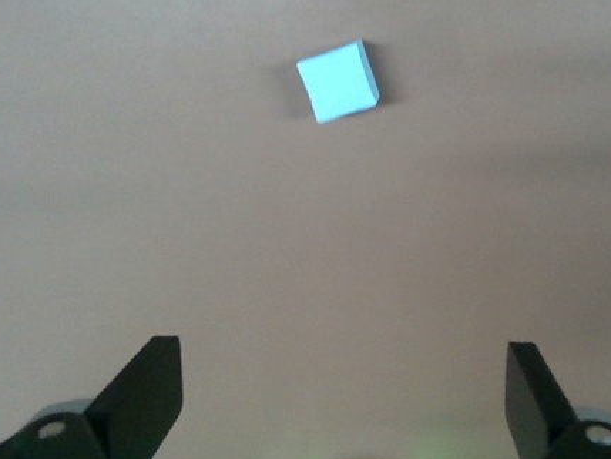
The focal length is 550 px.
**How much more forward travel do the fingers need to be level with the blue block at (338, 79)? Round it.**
about 14 inches

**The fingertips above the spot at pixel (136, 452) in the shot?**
yes

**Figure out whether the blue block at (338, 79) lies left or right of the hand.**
left

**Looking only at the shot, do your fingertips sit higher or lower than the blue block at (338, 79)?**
lower

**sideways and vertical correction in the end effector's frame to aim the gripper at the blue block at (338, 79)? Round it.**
left by 1 inch; up by 4 inches

